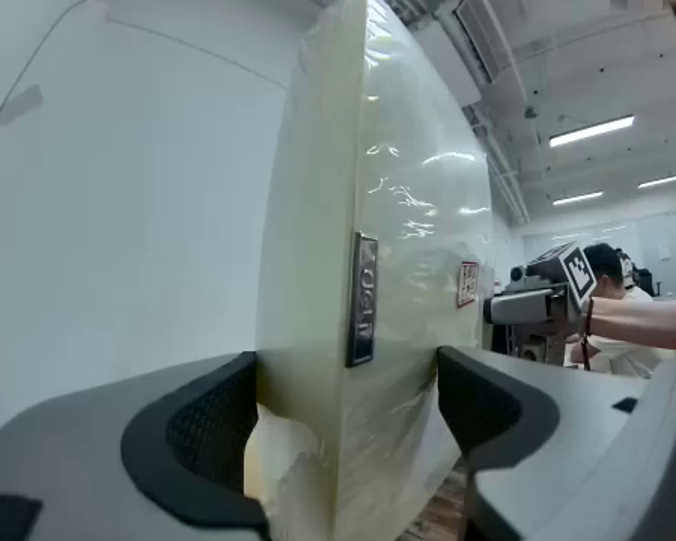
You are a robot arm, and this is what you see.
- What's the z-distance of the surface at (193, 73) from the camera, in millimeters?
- Looks like 655 millimeters.
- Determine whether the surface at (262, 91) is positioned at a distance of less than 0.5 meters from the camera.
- no
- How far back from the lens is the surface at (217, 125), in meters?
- Its depth is about 0.762 meters.
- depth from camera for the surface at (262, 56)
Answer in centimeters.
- The camera is 84.9 centimeters from the surface at (262, 56).
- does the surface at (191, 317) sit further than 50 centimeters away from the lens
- yes
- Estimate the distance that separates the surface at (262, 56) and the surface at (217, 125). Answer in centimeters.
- That's roughly 52.7 centimeters.
